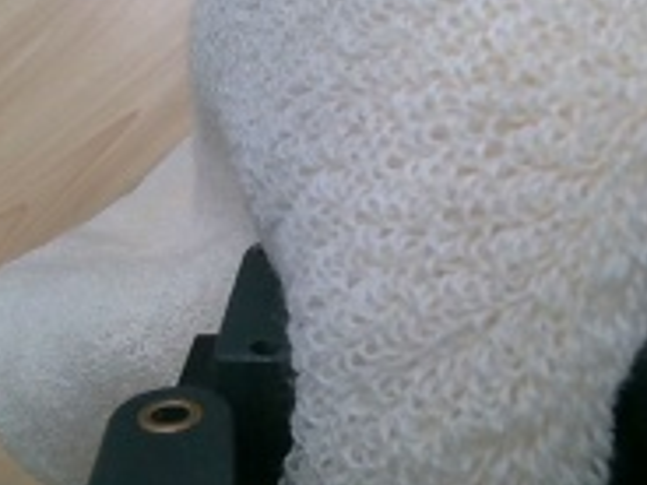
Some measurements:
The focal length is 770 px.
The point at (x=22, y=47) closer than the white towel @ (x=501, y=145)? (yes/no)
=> No
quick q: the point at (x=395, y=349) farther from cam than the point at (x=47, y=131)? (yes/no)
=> No
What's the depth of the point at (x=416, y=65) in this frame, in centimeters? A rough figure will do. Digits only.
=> 7
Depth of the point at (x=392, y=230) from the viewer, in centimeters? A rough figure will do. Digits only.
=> 7
